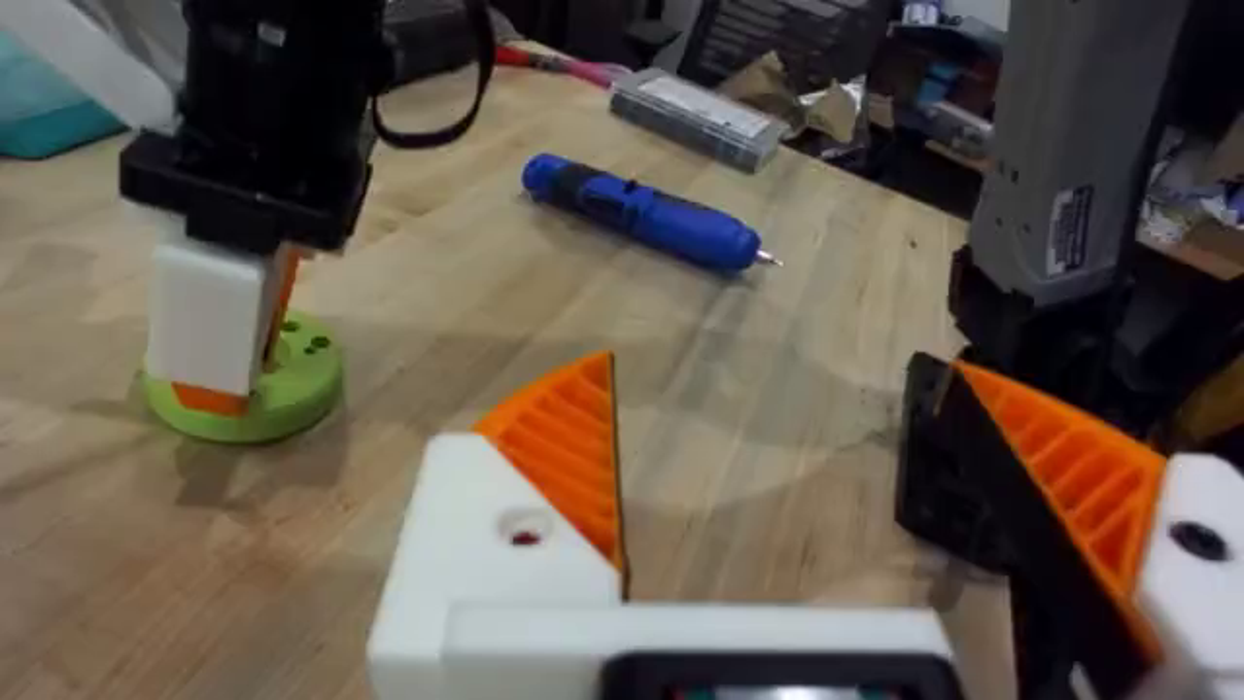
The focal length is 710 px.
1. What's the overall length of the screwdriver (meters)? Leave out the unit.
0.228
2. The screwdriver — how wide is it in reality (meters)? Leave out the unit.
0.045
